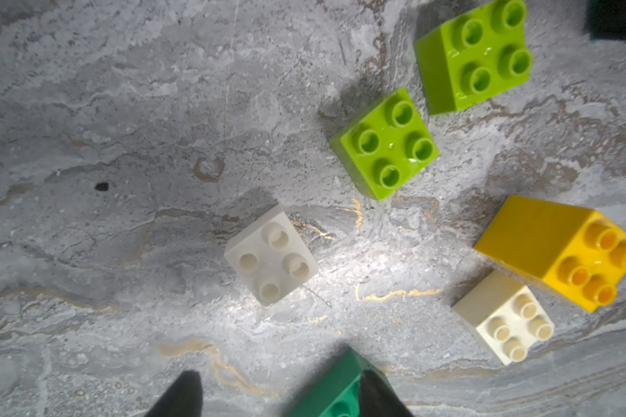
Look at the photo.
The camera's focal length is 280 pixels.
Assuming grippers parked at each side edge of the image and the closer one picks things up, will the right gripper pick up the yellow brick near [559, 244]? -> yes
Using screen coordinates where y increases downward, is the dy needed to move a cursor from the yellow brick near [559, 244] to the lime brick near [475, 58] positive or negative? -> negative
